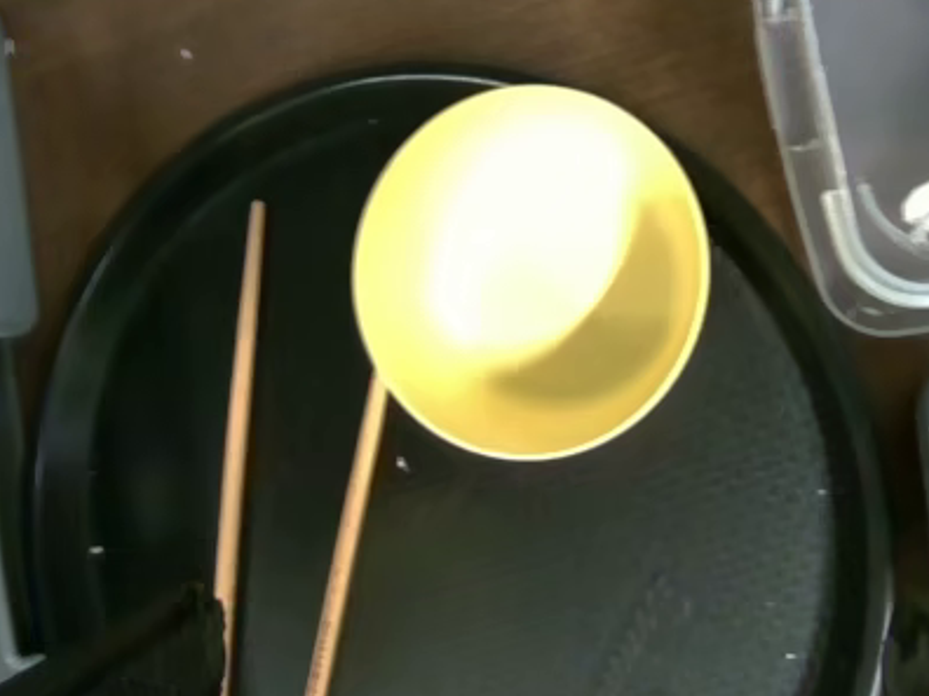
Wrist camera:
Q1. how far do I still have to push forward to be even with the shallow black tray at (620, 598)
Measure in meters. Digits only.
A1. 0.15

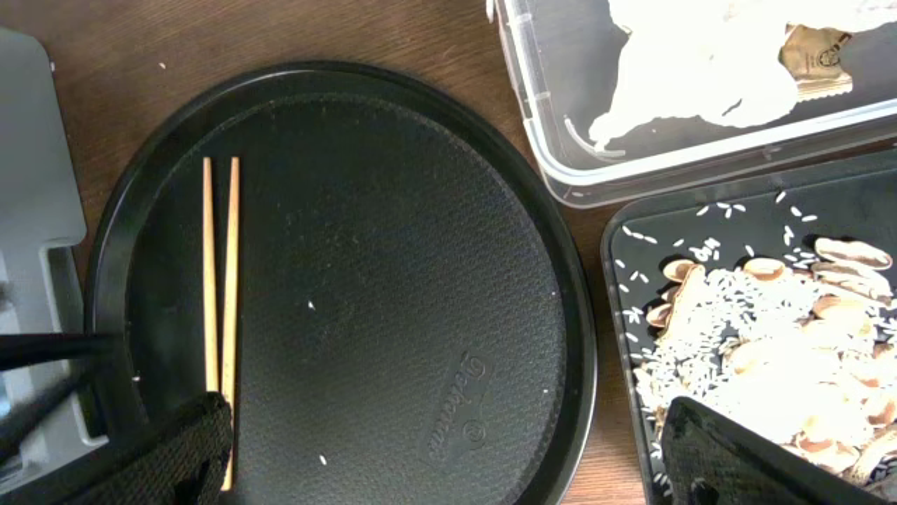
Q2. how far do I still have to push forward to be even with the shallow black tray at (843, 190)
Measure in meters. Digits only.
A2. 0.15

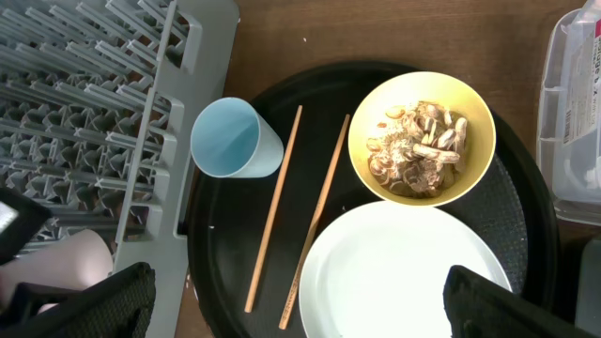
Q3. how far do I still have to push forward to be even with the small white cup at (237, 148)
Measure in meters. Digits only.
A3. 0.26

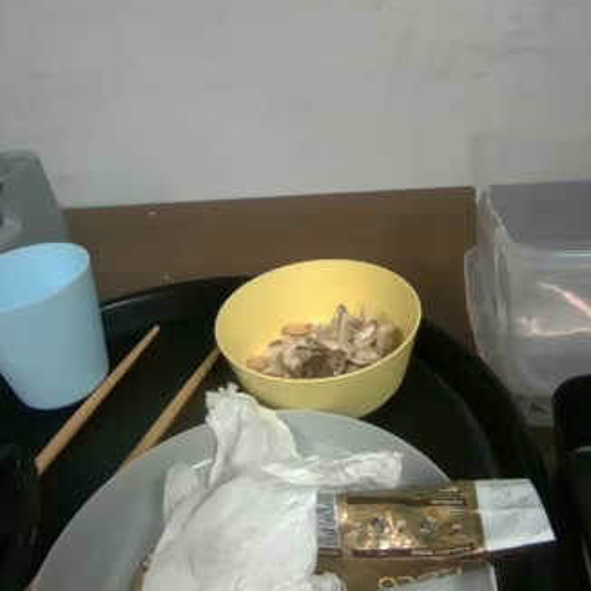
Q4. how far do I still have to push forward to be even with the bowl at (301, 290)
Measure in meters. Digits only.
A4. 0.28

